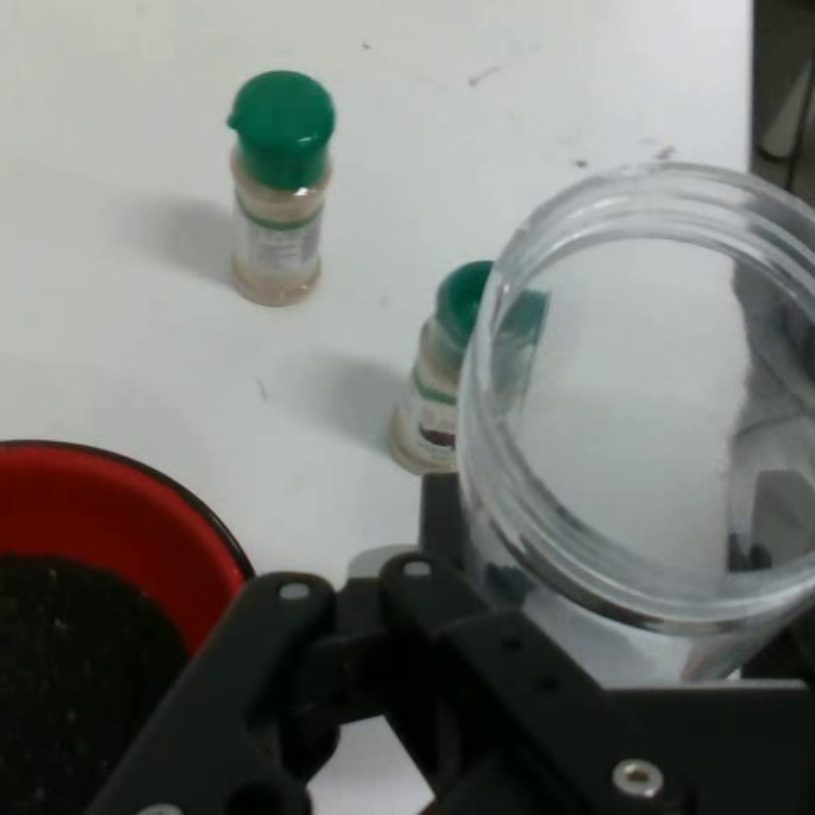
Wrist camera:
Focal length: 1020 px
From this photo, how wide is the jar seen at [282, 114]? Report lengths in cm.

3.3 centimetres

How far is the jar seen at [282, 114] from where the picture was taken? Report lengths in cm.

35.9 centimetres

